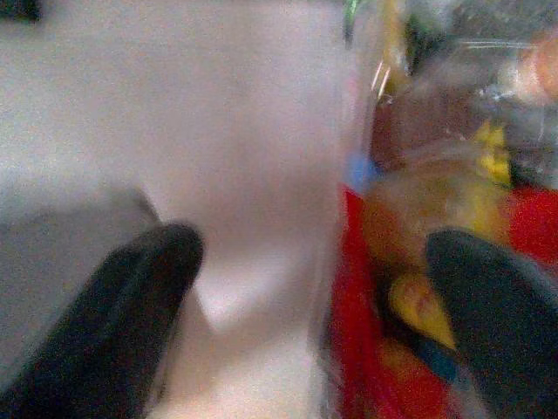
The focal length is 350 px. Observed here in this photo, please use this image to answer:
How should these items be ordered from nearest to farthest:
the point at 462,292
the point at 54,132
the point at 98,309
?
1. the point at 98,309
2. the point at 462,292
3. the point at 54,132

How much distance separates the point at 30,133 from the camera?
1.580ft

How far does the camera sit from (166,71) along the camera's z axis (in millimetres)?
513

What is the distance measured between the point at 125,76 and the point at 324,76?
300 mm

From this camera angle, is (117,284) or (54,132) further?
(54,132)

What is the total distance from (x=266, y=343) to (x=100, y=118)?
42.7 cm

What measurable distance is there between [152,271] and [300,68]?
0.534 m

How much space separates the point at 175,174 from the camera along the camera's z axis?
0.516 metres

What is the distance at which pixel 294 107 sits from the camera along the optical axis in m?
0.547

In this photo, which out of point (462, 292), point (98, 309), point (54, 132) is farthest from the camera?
point (54, 132)

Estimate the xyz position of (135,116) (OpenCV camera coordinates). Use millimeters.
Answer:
(-211, -135, 506)

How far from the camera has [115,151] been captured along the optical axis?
1.639 feet

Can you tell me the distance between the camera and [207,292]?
54.1cm

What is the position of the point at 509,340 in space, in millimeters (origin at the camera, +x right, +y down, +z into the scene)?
(45, 25, 68)

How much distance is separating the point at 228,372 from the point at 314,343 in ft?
0.478

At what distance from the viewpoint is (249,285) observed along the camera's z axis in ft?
1.832

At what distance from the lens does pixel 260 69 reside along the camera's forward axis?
0.539 meters

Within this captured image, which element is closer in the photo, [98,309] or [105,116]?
[98,309]

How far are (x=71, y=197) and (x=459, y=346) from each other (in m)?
0.523

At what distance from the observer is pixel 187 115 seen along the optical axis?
0.520m

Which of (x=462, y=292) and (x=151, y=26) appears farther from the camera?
(x=151, y=26)

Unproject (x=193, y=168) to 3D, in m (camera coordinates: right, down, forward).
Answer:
(-0.130, -0.061, 0.521)

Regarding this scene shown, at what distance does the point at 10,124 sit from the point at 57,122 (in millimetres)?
59
